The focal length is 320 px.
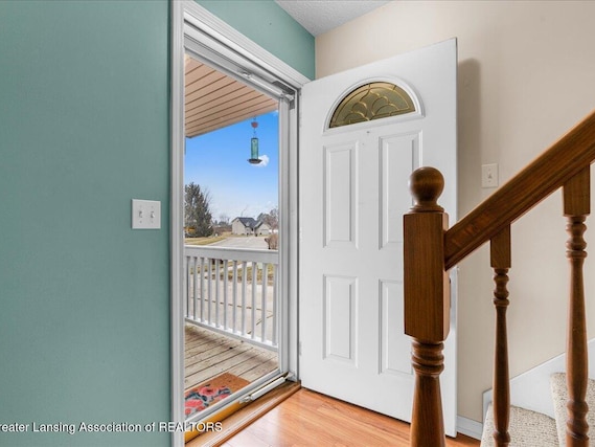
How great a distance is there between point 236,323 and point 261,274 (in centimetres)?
57

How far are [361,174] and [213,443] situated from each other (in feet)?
5.28

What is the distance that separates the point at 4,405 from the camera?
0.94 meters

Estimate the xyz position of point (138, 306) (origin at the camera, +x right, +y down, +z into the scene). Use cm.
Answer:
(-63, 33, 126)

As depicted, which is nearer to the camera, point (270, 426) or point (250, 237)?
point (270, 426)

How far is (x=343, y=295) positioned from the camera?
1.96 meters

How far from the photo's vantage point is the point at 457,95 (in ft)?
5.75

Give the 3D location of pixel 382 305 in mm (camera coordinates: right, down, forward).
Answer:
(472, 457, 1822)

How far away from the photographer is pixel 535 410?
5.11 feet

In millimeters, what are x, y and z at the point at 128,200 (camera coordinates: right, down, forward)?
(-653, -89, 1223)

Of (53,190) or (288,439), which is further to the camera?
(288,439)

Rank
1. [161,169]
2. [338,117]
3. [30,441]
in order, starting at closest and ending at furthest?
[30,441] < [161,169] < [338,117]

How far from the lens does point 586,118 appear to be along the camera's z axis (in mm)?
579

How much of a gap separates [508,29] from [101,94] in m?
1.90

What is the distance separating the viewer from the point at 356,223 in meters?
1.92

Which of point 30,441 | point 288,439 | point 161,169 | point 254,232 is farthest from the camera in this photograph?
point 254,232

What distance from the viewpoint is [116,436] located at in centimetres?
117

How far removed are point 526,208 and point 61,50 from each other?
140 centimetres

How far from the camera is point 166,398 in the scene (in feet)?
4.43

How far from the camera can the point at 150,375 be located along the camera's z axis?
1.29 meters

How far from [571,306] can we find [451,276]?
1.07 m

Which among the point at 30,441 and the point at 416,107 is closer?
the point at 30,441

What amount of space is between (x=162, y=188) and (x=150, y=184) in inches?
2.2
